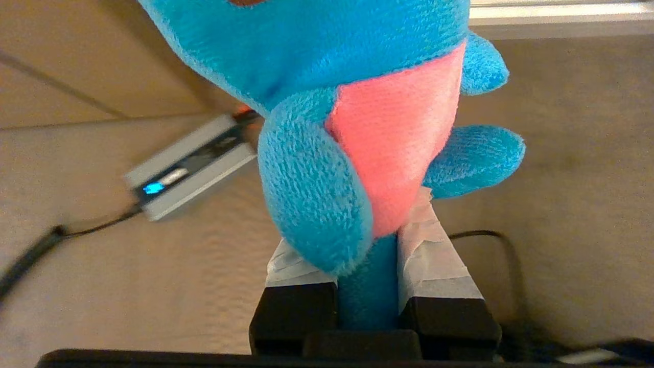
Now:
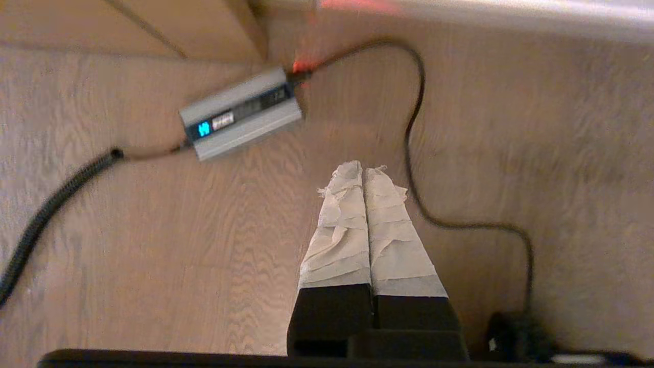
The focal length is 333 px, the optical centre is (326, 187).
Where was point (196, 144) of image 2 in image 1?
[147, 205]
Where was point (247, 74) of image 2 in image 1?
[192, 125]
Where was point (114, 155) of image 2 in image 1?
[57, 234]
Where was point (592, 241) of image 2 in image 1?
[568, 230]
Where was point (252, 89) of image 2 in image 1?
[199, 139]
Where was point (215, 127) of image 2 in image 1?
[165, 184]
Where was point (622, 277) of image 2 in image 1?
[604, 260]
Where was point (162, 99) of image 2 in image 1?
[105, 165]
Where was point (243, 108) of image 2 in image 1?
[193, 160]
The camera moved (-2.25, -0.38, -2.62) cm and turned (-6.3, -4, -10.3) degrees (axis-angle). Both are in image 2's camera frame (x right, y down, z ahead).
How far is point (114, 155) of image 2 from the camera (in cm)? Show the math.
Match in image 1: (57, 234)
Lens distortion: small
Corrected for the turn = (57, 234) rotated by (6.3, 4, 10.3) degrees = (93, 152)
Parallax in x = 93 - 114 = -21 px
Pixels from centre = 93 - 326 = -233 px
Depth = (focal length * move right - pixels from centre * move ahead) / parallax = (333 * (-2.25) - (-233) * (-2.62)) / (-21) = (-749.25 - 610.46) / (-21) = -1359.71 / (-21) = 64.7 cm
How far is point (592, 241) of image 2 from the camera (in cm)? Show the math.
Match in image 1: (568, 230)
Lens distortion: small
Corrected for the turn = (568, 230) rotated by (6.3, 4, 10.3) degrees = (592, 241)
Parallax in x = 592 - 592 = 0 px, too small to triangulate
Estimated depth: about 66.1 cm
